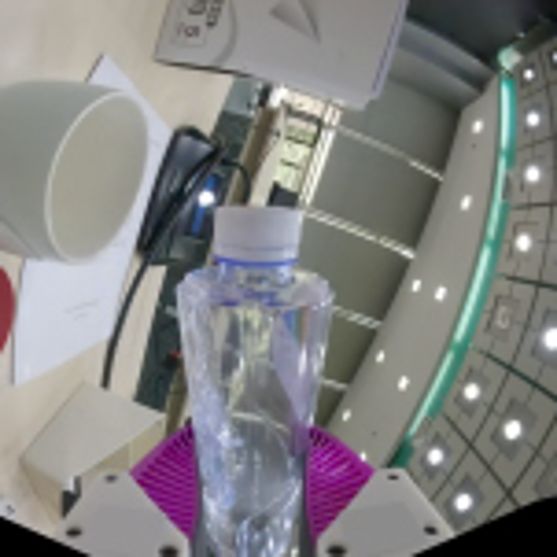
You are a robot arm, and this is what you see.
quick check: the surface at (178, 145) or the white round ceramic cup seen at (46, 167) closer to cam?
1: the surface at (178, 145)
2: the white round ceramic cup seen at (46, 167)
2: the white round ceramic cup seen at (46, 167)
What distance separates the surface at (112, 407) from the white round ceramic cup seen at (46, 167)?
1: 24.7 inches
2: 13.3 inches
2: 13.3 inches
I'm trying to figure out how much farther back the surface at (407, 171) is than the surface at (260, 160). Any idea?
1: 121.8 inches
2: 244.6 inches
1: 121.8 inches
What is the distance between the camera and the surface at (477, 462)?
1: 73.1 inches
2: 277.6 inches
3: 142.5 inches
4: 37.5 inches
1: 73.1 inches
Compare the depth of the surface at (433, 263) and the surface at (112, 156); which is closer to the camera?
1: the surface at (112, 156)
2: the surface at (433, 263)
1: the surface at (112, 156)
